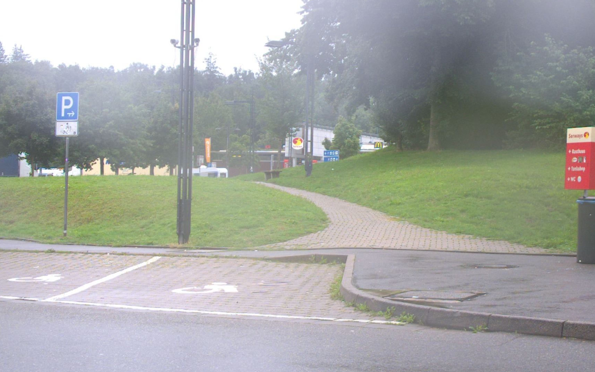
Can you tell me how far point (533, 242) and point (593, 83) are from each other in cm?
2034

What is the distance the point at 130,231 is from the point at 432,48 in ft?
76.4

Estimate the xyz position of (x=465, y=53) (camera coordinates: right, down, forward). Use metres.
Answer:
(7.10, -5.57, 50.28)

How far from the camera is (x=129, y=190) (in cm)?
2968

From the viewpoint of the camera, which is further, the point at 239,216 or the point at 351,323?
the point at 239,216

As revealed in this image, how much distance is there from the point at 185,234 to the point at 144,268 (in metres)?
6.04

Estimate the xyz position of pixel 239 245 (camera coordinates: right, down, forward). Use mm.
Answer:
(-1106, 1125, 22620)

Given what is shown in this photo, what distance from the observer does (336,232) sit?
24153 millimetres

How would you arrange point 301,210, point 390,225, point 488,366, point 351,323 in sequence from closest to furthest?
point 488,366 → point 351,323 → point 390,225 → point 301,210

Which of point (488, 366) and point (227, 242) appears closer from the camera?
point (488, 366)

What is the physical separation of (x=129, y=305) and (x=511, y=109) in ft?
117

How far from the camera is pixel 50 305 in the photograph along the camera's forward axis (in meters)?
14.0

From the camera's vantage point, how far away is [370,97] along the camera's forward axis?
162 feet

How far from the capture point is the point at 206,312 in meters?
13.4

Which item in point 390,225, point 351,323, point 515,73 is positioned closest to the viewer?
point 351,323

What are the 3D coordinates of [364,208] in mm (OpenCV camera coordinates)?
(1722, 579, 30603)

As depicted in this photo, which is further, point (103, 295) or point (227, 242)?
point (227, 242)

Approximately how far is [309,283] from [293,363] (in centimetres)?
648

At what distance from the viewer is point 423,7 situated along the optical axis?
4571 cm

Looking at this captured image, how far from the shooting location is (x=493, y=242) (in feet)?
70.4

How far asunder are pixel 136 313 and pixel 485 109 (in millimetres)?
37492

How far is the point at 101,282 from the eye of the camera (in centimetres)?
1686

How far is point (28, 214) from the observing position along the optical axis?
2943 cm
